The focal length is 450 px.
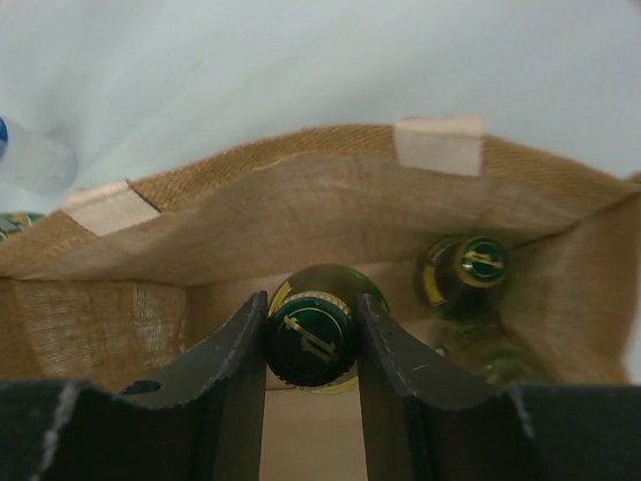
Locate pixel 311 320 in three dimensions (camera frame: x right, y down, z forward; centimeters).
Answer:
(-0.2, 2.1, 11.5)

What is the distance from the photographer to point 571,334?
8.28 inches

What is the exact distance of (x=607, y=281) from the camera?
0.185m

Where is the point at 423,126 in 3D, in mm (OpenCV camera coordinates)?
(44, -48, 190)

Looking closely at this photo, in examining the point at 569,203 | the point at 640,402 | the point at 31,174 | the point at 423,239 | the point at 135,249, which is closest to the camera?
the point at 640,402

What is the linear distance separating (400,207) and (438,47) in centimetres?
26.5

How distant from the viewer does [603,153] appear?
41.5 cm

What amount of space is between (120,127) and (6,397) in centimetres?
53.6

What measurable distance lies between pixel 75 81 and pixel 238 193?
15.88 inches

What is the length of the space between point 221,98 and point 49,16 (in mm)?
264

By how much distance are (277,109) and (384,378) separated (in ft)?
1.425

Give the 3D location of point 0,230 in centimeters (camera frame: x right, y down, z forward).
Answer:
(-27.1, -0.9, 37.2)

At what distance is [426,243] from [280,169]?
164 mm

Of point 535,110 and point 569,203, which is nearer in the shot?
point 569,203

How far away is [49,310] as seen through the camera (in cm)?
25.3

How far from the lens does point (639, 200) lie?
0.560 ft

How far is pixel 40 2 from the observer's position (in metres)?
0.555

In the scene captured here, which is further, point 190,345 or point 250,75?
point 250,75

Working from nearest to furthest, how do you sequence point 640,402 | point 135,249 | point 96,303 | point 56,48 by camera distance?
point 640,402 < point 135,249 < point 96,303 < point 56,48

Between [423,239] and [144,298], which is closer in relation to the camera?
[423,239]

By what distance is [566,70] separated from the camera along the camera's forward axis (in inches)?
17.01

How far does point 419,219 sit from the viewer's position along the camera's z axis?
0.285 meters

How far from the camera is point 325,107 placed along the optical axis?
0.468 m
